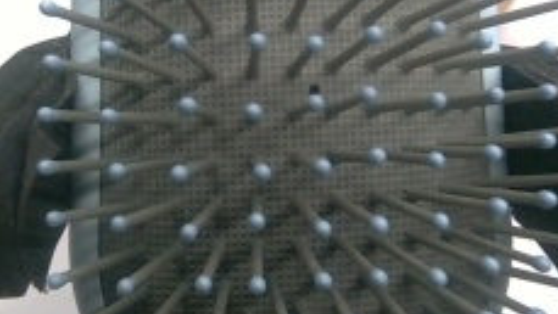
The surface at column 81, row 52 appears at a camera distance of 8.6 centimeters.
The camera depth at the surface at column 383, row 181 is 9.1 centimeters.
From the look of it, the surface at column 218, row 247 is 8.6 centimeters from the camera.
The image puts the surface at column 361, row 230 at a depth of 9.1 centimeters.
